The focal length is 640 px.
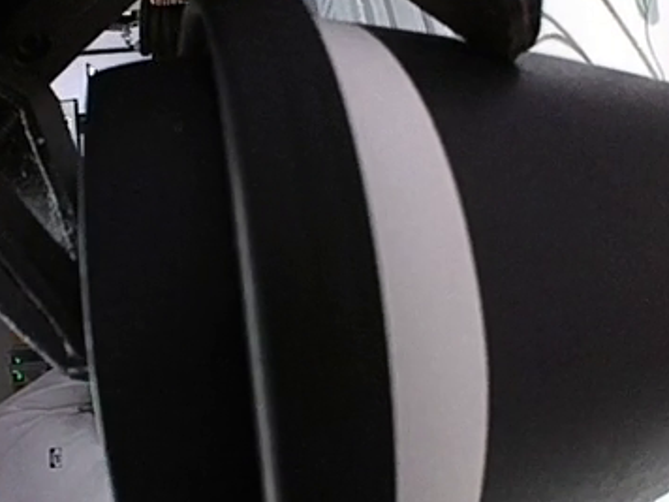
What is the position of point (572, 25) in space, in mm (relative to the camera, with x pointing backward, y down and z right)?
(-165, -64, 67)

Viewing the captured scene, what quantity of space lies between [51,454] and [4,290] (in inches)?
45.52

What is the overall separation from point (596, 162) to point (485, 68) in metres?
0.016

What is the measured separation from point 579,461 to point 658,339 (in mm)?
16

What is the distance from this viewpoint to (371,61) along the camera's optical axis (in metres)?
0.062

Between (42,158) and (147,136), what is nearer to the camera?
(147,136)

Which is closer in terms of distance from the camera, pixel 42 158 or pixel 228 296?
pixel 228 296

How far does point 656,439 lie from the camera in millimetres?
66

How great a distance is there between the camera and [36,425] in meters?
1.092

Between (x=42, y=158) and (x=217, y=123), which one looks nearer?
(x=217, y=123)

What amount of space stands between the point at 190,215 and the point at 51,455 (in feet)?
3.863

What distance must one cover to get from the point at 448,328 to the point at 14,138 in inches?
3.56

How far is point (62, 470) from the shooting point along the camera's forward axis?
1.031 metres

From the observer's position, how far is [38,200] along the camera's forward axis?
0.097 m

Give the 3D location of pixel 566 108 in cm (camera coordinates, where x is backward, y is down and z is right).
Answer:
(-6.9, -1.7, 2.7)

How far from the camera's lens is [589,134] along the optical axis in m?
0.067

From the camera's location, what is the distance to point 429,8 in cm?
8.3

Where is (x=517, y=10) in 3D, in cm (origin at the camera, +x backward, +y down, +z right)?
(-6.3, -2.6, 1.9)

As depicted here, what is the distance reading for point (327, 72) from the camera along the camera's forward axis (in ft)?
0.188

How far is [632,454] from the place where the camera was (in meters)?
0.064

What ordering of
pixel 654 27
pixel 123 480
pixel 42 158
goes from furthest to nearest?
pixel 654 27, pixel 42 158, pixel 123 480

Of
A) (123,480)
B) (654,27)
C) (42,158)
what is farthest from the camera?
(654,27)
